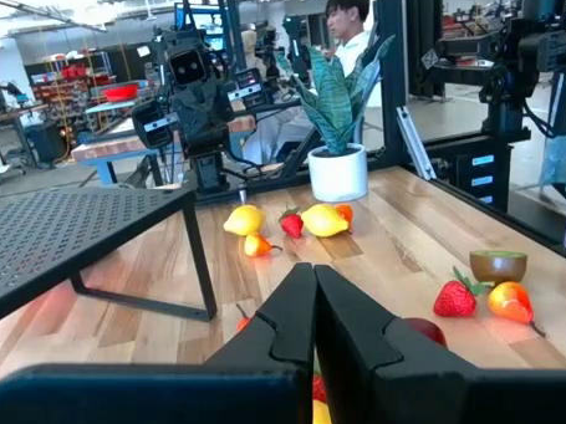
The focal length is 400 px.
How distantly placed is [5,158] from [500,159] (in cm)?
547.0

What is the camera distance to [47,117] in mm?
4442

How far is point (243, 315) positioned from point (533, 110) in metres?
0.78

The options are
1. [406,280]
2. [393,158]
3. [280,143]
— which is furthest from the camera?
[280,143]

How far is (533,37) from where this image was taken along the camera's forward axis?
67.1 cm

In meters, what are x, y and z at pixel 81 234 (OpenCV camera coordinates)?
(-0.156, 0.017, 0.309)

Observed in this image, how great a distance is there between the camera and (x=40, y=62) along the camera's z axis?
4023 mm

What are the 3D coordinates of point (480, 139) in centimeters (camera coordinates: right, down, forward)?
(40.5, -14.7, 82.9)

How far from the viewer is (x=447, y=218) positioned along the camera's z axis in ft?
1.81

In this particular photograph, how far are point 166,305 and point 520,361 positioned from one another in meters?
0.34

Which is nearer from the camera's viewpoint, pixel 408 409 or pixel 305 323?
pixel 408 409

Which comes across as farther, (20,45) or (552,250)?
(20,45)

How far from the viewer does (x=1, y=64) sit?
4.00 metres

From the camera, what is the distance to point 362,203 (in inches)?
25.54

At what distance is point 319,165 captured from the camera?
67.5 centimetres

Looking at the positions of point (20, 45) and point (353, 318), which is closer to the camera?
point (353, 318)

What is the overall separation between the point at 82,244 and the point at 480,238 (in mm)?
431

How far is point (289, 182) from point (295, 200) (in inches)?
3.54

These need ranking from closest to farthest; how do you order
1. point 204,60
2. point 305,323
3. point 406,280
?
point 305,323 → point 406,280 → point 204,60

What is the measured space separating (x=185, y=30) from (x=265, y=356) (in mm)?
641

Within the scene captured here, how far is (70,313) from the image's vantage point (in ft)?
1.52

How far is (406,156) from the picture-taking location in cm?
80.7

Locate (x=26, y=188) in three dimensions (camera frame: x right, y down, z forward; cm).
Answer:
(-268.0, -24.6, 416.0)
